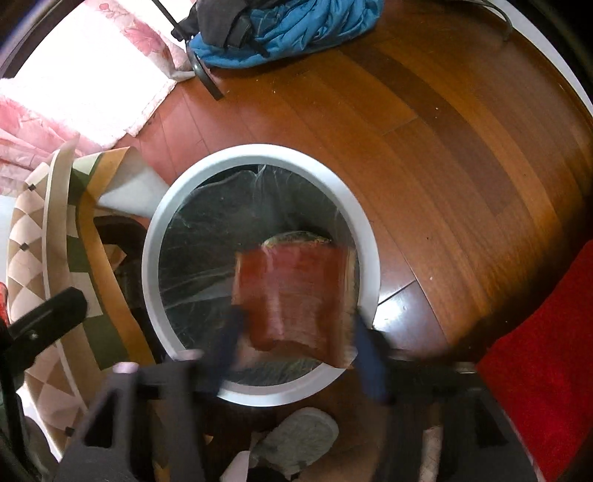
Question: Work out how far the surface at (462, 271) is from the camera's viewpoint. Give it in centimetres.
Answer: 36.3 centimetres

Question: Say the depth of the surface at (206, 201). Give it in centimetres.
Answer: 24.5 centimetres

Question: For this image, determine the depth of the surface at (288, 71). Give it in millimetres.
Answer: 506 millimetres

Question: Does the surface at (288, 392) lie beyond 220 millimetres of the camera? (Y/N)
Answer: N

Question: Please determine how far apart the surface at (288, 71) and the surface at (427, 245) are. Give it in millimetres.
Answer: 587 millimetres

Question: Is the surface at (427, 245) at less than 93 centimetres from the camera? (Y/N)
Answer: Y

